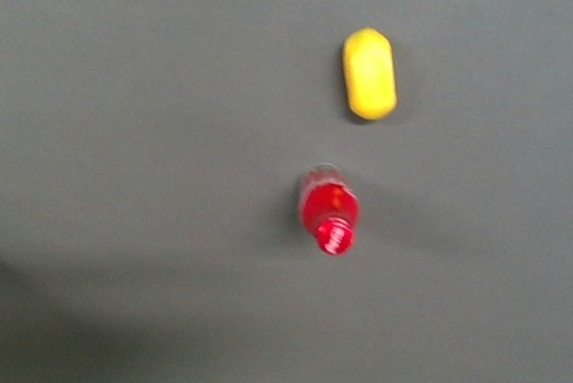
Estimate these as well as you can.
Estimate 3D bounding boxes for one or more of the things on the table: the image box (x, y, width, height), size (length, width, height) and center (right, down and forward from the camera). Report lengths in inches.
red bottle: [299, 165, 60, 90], [1.8, 1.7, 7.3], [1.4, 0.2, 18.9] in

